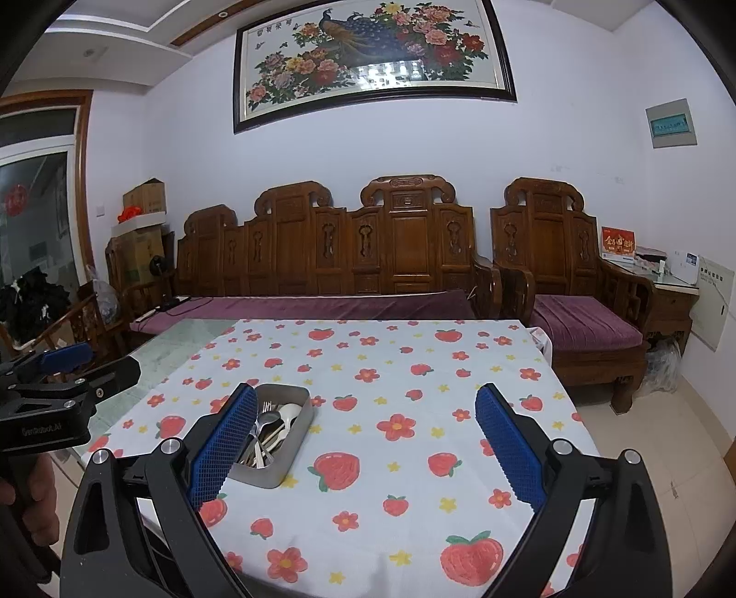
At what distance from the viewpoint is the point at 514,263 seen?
4.539 feet

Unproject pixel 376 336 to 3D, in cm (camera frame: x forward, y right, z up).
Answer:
(82.9, 3.1, -7.5)

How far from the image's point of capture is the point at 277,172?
1574 mm

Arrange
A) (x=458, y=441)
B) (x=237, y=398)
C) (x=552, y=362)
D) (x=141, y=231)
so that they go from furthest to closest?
(x=141, y=231)
(x=552, y=362)
(x=458, y=441)
(x=237, y=398)

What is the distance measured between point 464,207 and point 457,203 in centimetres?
5.2

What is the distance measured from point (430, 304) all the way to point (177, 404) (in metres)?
1.13

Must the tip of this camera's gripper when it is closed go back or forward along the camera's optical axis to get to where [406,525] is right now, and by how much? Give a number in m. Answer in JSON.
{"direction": "forward", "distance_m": 0.162}

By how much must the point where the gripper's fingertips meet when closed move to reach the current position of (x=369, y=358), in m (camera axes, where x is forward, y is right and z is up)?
(0.589, 0.007, -0.086)

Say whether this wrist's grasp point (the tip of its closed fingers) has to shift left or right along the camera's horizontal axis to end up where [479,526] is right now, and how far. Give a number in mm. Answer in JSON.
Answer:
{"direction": "right", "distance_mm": 147}

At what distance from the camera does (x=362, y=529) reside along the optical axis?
291 millimetres

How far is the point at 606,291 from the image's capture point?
1131 millimetres

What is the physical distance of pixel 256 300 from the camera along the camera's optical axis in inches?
63.58

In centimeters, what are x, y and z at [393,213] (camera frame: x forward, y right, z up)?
(148.9, 15.1, 53.2)

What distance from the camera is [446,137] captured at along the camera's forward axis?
1315 mm

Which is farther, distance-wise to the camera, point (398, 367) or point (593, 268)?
point (593, 268)

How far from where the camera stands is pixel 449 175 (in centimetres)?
138.9

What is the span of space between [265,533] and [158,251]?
87.54 inches

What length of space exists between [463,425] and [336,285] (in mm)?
1240

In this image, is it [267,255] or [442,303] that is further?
[267,255]

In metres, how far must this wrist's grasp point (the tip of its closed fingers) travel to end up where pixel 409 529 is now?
0.30

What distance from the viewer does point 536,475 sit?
61 mm

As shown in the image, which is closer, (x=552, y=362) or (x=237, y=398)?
(x=237, y=398)

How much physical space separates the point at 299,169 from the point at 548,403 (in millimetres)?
1690

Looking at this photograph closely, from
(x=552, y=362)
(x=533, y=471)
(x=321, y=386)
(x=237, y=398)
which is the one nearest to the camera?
(x=533, y=471)

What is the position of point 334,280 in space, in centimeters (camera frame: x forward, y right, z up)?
(160.0, -18.1, 16.7)

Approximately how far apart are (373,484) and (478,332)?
1.866ft

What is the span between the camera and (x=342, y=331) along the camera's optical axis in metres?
0.88
